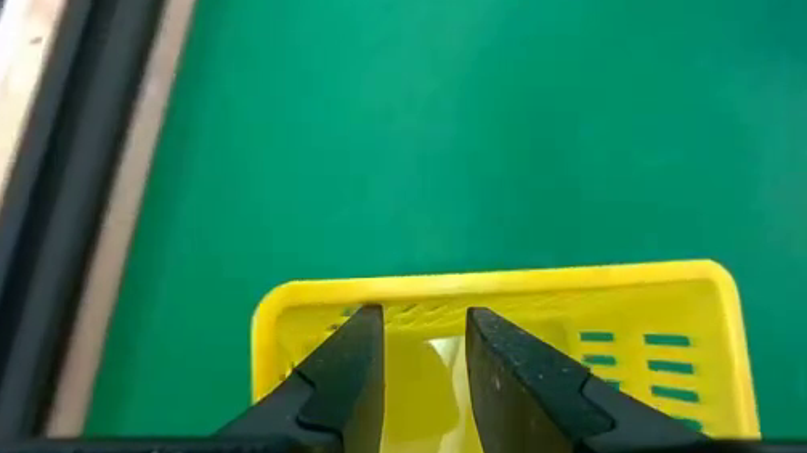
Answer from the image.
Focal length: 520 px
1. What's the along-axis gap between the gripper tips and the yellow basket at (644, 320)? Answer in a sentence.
Measured along the approach axis, the fingertips are short of the yellow basket at (644, 320) by 2.8 cm.
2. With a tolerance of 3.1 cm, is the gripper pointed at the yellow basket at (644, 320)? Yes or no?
No
